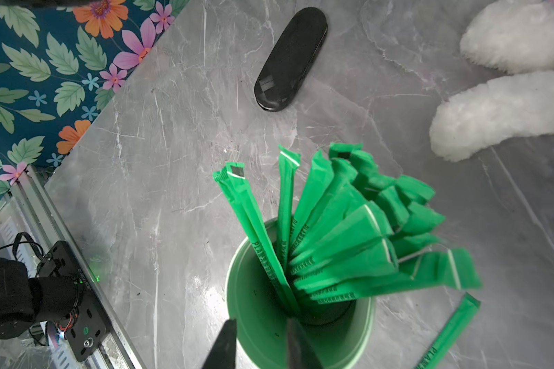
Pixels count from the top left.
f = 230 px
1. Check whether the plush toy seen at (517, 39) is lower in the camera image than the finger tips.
no
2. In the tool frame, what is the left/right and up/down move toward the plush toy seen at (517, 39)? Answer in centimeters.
right by 27.1 centimeters and up by 12.1 centimeters
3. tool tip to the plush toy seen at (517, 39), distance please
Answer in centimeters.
37.2 centimeters
